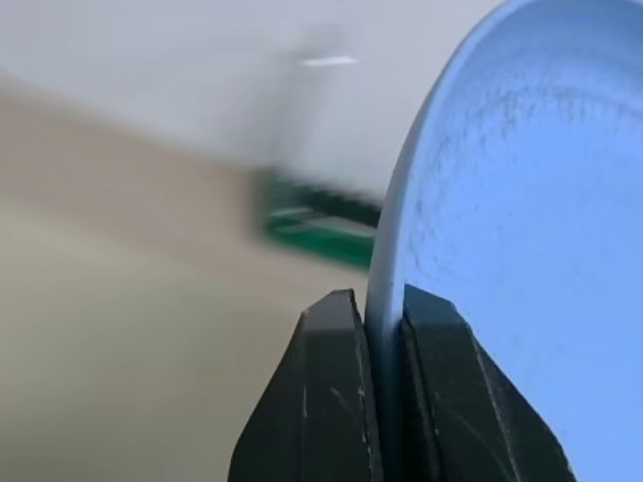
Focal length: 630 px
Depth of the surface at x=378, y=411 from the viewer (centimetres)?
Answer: ~7.9cm
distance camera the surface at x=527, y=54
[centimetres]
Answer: ~15.0cm
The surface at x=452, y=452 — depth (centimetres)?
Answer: ~6.3cm
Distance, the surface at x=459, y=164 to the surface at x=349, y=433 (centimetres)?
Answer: ~8.1cm
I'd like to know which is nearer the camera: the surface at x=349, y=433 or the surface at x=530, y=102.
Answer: the surface at x=349, y=433
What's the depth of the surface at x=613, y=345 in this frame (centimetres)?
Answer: ~15.0cm
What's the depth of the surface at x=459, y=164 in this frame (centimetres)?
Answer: ~13.3cm
